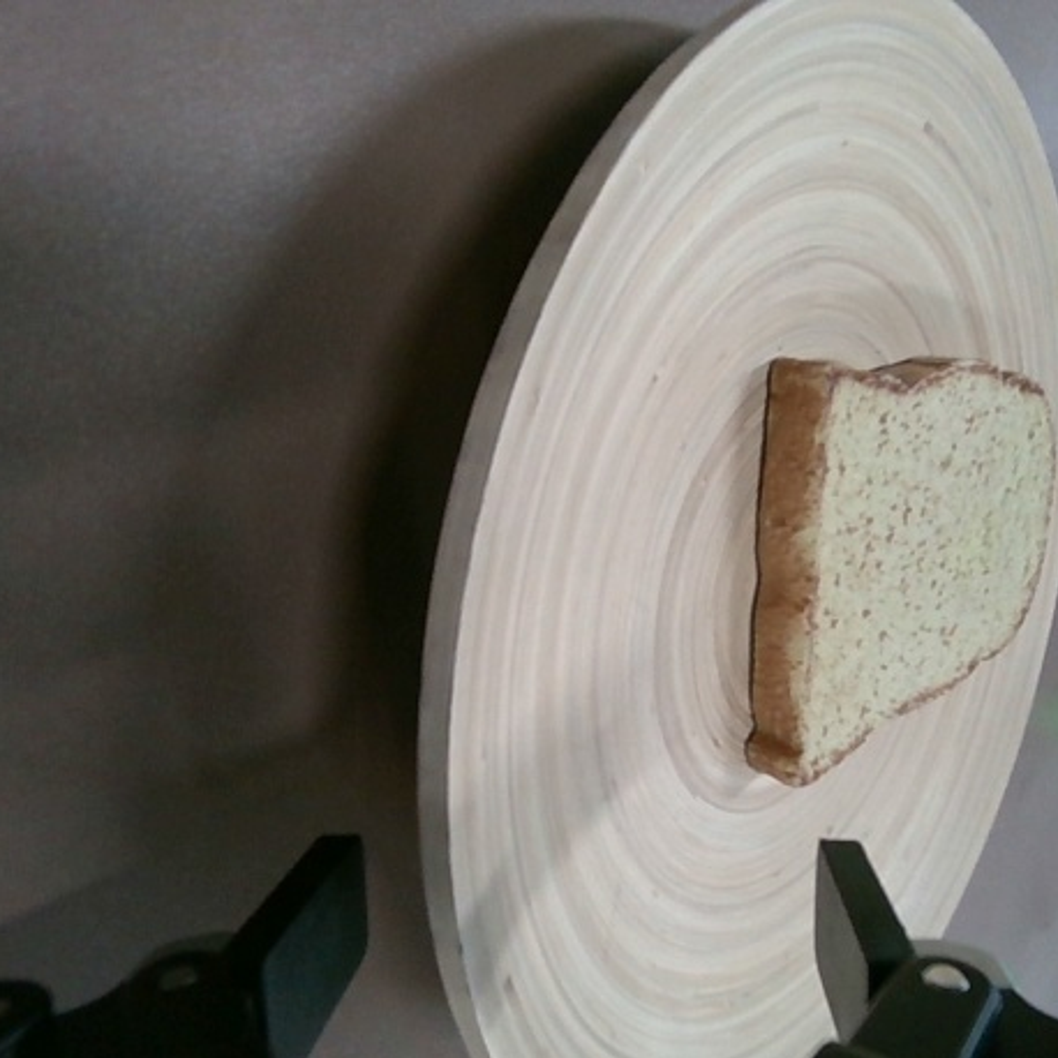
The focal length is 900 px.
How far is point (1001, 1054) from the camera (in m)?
0.10
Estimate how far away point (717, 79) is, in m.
0.16
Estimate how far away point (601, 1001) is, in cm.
19.9
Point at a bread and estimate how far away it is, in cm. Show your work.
Position in the image: (906, 474)
Edge pixels: (895, 715), (913, 362)
Apparent size = √((913 − 895)² + (715 − 362)²) = 353 px
Actual size ≈ 10.8 cm
Distance from the camera = focal length × actual size / apparent size = 900 × 10.8 / 353 = 27.5 cm
